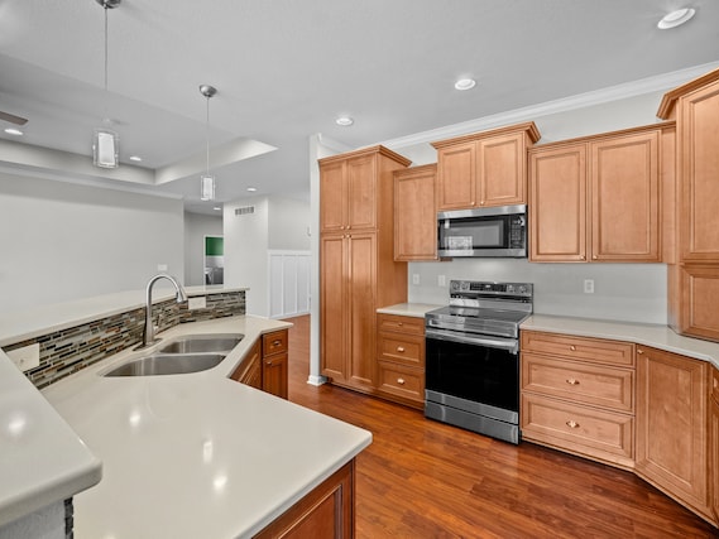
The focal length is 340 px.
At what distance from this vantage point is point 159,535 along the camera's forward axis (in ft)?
2.02

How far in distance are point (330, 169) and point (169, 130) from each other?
206cm

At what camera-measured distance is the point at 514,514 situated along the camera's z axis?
1766 mm

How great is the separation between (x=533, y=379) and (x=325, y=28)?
8.76 feet

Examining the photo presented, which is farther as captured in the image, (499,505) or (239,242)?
(239,242)

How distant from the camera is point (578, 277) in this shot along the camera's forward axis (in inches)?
106

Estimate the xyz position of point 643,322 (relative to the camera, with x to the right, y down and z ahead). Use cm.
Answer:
(214, 40, 244)

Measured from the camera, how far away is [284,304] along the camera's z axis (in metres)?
7.34

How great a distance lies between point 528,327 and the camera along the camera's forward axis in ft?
7.84

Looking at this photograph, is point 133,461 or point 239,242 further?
point 239,242

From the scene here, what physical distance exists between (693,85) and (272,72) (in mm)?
2664

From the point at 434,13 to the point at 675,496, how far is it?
2.96 meters

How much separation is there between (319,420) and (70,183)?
6232 millimetres

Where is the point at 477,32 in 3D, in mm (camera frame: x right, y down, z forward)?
(702, -1411, 1970)

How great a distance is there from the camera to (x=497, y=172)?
2.73 m

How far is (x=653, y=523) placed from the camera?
5.48 feet

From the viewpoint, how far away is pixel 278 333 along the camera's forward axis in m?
2.41

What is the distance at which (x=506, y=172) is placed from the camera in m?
2.69

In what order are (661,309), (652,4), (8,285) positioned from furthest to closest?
(8,285) > (661,309) > (652,4)

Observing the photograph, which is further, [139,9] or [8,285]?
[8,285]

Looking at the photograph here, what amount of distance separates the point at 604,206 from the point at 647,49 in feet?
3.24

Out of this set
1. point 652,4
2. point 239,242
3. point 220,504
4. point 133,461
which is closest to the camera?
point 220,504

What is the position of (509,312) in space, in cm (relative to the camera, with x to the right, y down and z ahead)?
(131, 37, 287)
